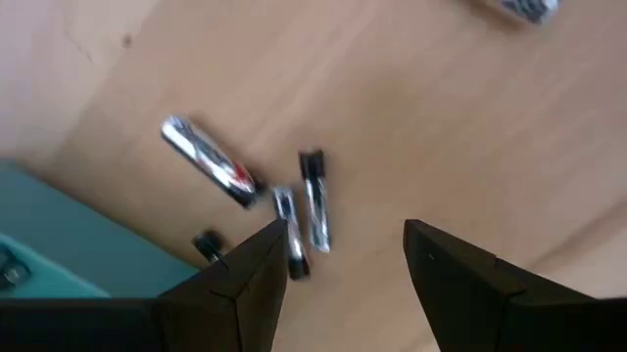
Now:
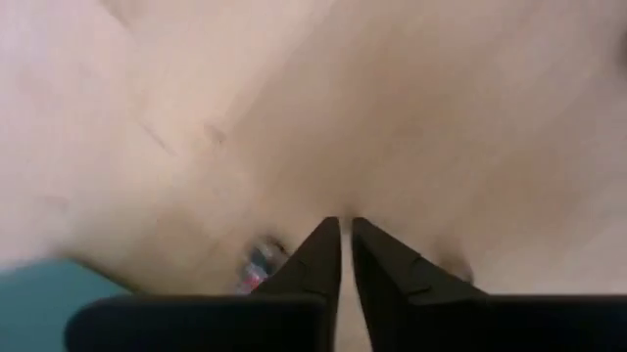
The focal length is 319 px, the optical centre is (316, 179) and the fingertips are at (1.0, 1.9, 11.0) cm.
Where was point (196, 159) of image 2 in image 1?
[112, 66]
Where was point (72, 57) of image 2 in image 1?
out of view
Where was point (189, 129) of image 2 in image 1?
[108, 41]
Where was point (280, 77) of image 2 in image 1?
out of view
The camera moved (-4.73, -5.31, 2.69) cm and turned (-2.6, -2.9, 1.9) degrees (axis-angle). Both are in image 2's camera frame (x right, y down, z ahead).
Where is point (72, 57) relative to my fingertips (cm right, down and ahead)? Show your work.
Same point in image 1: out of view, so can't triangulate
Depth ≈ 11.3 cm
Right of the camera ≈ -8.8 cm
Down from the camera ≈ -4.4 cm
From the fingertips = (right, down, depth) − fingertips = (-8.8, -4.4, 11.3) − (1.0, 1.9, 11.0) = (-9.8, -6.3, 0.3) cm
Between the fingers? no
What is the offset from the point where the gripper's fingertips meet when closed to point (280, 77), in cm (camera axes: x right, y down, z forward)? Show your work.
Same point in image 1: out of view, so can't triangulate
Depth ≈ 9.8 cm
Right of the camera = (x − centre x) × depth / focal length = (280 − 316) × 9.8 / 319 = -1.1 cm
Down from the camera = (y − centre y) × depth / focal length = (77 − 179) × 9.8 / 319 = -3.1 cm
From the fingertips = (right, down, depth) − fingertips = (-1.1, -3.1, 9.8) − (1.0, 1.9, 11.0) = (-2.1, -5.0, -1.2) cm
Between the fingers? no
